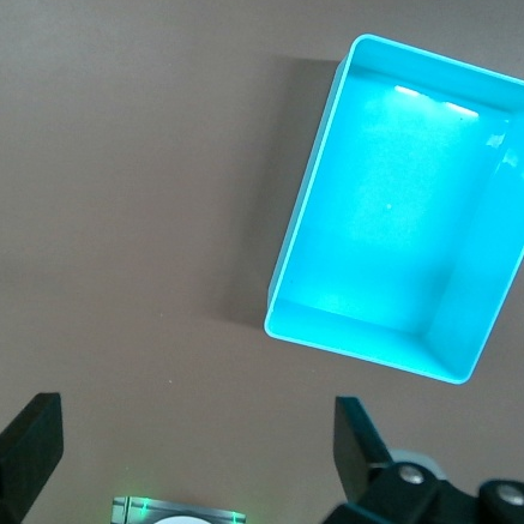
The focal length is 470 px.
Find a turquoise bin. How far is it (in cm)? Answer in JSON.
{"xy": [439, 155], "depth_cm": 55.6}
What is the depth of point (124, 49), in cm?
53.3
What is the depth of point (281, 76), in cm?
53.8
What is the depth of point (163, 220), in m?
0.578
